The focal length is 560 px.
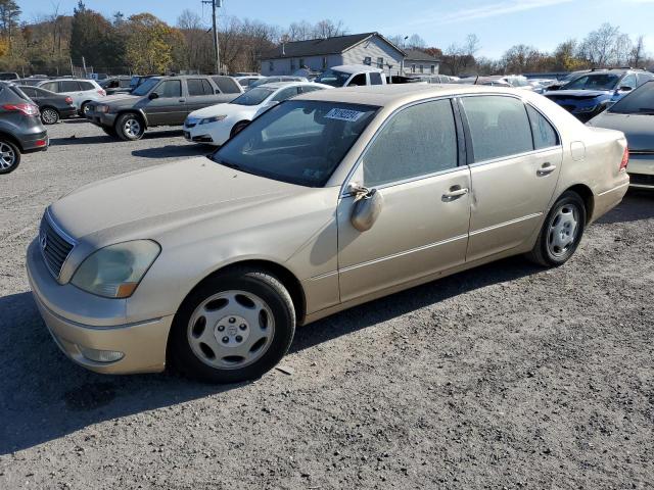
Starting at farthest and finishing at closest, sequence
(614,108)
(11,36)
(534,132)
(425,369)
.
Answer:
1. (11,36)
2. (614,108)
3. (534,132)
4. (425,369)

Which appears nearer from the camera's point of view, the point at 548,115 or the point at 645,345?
the point at 645,345

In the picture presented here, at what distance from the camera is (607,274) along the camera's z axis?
4992 mm

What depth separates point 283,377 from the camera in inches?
132

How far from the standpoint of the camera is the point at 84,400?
308 cm

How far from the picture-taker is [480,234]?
416 cm

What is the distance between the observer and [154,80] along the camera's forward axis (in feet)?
50.2

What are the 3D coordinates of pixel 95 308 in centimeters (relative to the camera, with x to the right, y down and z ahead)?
(-115, 32, 277)

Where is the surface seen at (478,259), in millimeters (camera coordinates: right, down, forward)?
(1175, 115, 4301)

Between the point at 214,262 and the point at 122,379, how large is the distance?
3.27 feet

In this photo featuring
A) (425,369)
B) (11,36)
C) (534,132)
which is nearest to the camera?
(425,369)

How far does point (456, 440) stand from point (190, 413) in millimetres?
1396

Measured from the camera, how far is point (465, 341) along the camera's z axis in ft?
12.4

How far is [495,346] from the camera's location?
3.73 metres

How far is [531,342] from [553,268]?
4.99ft

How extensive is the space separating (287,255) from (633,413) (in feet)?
6.82

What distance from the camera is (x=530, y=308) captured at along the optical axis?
4289 mm

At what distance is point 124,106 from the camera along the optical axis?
1451 cm

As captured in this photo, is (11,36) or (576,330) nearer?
(576,330)

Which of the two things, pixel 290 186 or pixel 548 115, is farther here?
pixel 548 115

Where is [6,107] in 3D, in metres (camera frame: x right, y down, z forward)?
(-5.56, -2.39, 9.65)

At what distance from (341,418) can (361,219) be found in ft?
3.82

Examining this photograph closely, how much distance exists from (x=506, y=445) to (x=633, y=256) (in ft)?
11.7
